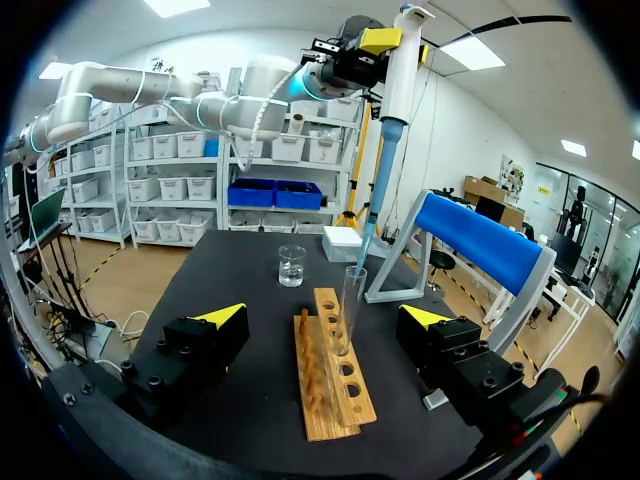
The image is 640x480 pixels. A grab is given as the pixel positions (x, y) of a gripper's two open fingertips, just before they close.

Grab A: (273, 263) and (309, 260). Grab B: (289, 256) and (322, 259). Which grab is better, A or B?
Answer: A

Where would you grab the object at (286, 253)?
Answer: [[274, 261], [309, 263]]

